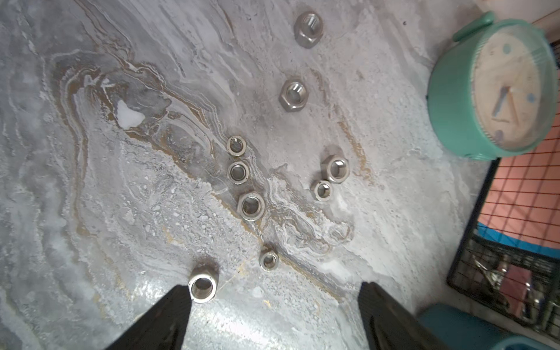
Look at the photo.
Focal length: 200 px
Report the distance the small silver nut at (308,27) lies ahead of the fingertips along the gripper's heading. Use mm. 150mm
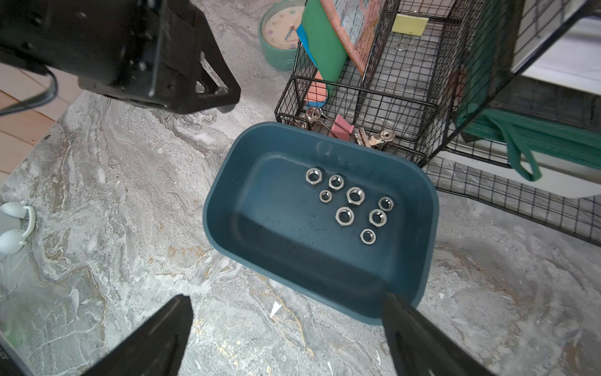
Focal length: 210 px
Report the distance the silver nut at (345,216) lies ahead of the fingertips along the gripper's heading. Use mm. 179mm
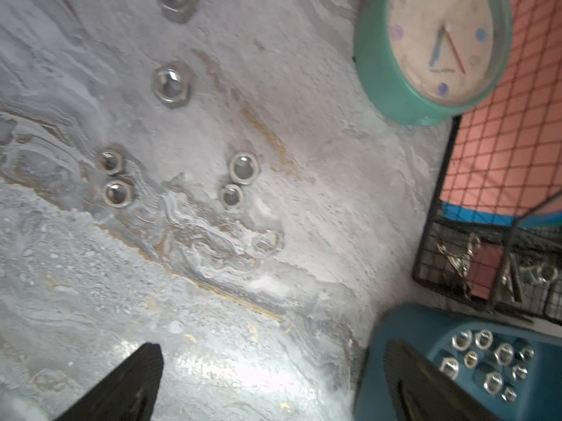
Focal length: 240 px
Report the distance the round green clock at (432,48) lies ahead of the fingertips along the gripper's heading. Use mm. 159mm
